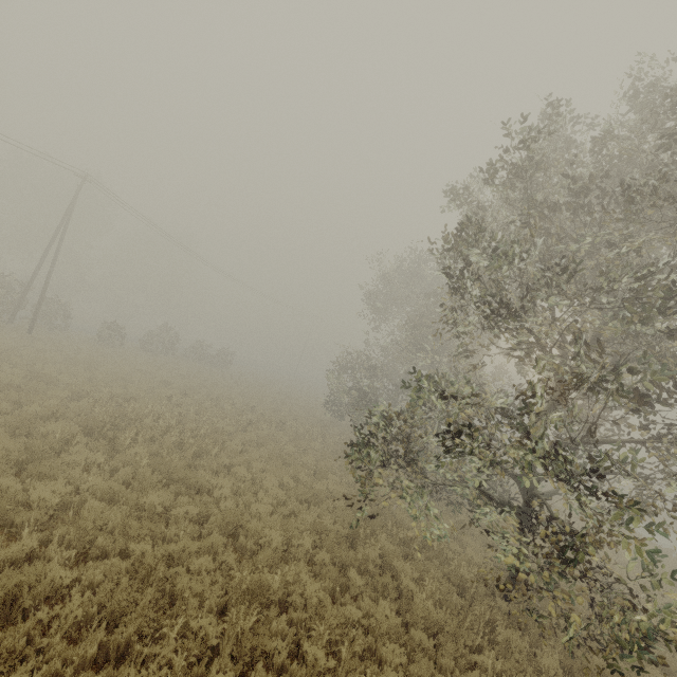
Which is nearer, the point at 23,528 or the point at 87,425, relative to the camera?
the point at 23,528

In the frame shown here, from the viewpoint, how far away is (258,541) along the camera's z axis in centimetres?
830

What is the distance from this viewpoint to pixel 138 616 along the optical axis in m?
5.18

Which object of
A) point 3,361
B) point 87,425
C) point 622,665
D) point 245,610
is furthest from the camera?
point 3,361

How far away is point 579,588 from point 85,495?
10.3 m

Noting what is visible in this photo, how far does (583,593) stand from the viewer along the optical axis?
5.97 m

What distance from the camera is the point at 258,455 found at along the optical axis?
13.6 m

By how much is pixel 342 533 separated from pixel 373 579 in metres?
1.55

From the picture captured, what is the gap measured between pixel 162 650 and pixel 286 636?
7.17ft

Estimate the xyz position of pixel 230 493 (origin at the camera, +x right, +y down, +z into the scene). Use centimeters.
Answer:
(-312, 446, 975)

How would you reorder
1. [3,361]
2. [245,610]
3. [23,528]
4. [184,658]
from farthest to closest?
1. [3,361]
2. [23,528]
3. [245,610]
4. [184,658]

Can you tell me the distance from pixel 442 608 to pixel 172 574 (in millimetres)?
6110

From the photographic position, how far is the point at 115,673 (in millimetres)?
4402

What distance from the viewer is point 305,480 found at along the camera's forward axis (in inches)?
515

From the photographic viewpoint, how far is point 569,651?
602 centimetres

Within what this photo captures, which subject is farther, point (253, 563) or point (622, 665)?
point (622, 665)

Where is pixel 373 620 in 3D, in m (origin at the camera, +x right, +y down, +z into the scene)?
(0.67, 5.36, 6.44)

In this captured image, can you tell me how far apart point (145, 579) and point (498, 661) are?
687cm

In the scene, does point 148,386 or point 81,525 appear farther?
point 148,386
